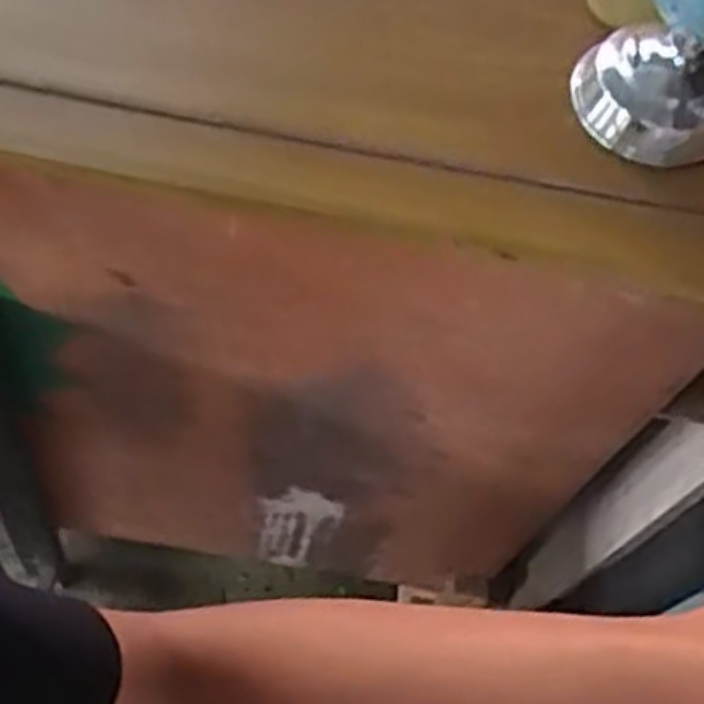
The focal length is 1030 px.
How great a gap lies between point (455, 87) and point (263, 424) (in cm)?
51.6

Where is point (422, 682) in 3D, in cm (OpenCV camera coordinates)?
(2.6, 12.2, 37.0)

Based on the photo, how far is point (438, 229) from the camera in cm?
70.2

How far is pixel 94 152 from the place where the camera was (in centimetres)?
67.5

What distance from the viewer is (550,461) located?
1090mm

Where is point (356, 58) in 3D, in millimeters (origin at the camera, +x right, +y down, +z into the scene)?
(-1, -201, 762)

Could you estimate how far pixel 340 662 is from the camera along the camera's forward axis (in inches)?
14.79

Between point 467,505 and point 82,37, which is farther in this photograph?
point 467,505

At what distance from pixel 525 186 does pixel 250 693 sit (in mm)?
448

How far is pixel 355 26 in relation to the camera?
0.787 meters

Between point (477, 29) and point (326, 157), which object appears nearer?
point (326, 157)

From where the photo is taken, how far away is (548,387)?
93.3 cm

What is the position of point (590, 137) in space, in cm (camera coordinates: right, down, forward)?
(16.0, -14.3, 76.7)

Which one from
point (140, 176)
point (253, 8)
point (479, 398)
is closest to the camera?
point (140, 176)

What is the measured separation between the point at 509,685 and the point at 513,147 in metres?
0.454

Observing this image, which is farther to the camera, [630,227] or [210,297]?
[210,297]

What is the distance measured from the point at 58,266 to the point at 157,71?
20.4 centimetres

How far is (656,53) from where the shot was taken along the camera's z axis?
754 millimetres

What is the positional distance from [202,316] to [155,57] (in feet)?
0.806

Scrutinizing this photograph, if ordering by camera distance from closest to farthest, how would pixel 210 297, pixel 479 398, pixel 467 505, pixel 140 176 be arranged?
pixel 140 176 → pixel 210 297 → pixel 479 398 → pixel 467 505

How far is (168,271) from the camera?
0.837 meters

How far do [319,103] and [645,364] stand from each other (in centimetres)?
34.1

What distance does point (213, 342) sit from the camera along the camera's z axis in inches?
37.49
